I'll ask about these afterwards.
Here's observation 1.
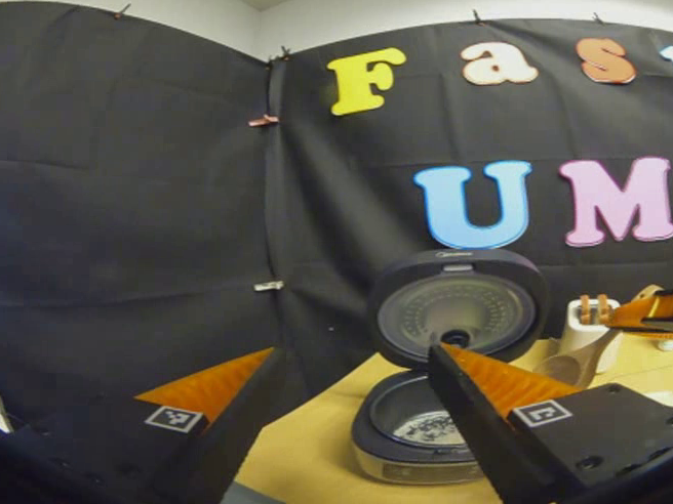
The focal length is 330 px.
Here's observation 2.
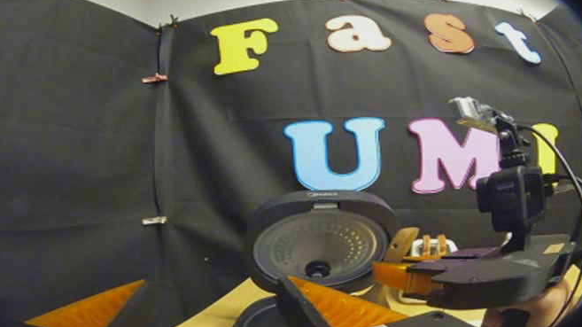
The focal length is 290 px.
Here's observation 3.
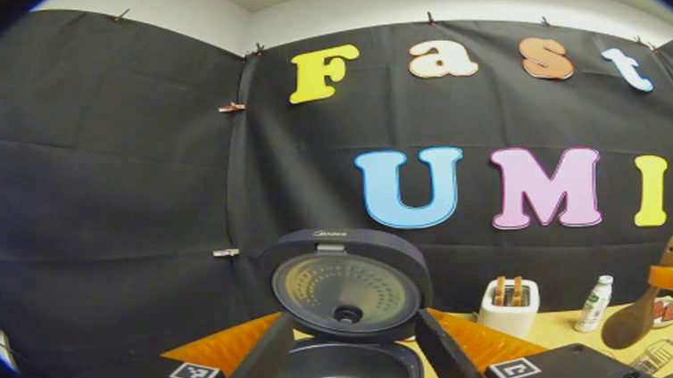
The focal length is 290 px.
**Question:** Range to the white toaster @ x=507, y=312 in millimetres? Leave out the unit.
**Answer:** 456

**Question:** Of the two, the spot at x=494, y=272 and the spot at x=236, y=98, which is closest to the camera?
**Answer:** spot at x=494, y=272

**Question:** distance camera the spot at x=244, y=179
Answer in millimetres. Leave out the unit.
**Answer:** 1133

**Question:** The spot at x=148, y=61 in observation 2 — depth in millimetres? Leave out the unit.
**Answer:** 1066

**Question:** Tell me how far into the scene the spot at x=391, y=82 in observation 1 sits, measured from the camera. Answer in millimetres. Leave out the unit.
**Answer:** 951

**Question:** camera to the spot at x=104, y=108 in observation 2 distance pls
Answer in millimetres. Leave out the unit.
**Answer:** 843

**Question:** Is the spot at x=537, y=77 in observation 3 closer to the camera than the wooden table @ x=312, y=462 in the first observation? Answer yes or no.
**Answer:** no

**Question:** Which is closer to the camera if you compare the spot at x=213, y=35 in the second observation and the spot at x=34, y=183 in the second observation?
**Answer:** spot at x=34, y=183 in the second observation

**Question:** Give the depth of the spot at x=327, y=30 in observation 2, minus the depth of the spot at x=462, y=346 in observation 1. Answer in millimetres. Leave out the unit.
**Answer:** 572

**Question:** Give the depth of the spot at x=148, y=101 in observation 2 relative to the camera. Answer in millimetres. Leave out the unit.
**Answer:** 1053

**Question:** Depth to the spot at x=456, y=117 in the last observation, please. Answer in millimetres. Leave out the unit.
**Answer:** 836

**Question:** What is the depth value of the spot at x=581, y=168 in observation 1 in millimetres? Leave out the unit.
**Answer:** 711

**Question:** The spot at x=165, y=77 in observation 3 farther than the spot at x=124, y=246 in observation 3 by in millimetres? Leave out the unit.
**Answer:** 143

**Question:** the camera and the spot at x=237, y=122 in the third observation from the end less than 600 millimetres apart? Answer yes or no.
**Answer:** no

